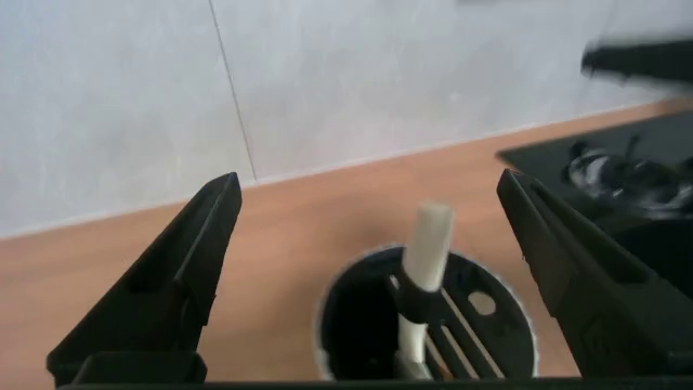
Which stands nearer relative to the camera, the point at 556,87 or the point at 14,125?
the point at 14,125

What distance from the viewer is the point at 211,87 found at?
612 mm

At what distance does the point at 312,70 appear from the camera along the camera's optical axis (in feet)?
2.136

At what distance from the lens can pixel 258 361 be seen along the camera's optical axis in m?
0.416

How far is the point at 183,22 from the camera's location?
54.1 centimetres

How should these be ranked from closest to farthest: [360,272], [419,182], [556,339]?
[360,272] < [556,339] < [419,182]

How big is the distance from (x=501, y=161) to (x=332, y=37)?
44.7 cm

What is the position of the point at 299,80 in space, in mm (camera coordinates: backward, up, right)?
(-655, 221, -89)

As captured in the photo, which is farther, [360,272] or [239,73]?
[239,73]

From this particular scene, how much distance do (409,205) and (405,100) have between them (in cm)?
24.2

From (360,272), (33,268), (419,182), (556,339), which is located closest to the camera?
(360,272)

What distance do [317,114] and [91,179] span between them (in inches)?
17.43

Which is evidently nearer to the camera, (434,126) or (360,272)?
(360,272)

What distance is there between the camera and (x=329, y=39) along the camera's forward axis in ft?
2.054

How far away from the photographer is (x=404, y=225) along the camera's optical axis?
614 mm

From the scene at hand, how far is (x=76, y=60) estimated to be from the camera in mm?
527

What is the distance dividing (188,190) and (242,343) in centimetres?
39.1

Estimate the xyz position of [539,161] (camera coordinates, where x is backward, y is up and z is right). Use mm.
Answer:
(-779, 84, 429)

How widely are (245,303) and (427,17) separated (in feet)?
1.943

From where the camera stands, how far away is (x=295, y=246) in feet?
1.879

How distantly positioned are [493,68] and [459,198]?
0.323 m

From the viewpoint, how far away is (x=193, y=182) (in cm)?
71.1

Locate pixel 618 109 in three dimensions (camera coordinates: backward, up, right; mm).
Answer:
(-935, 241, 730)
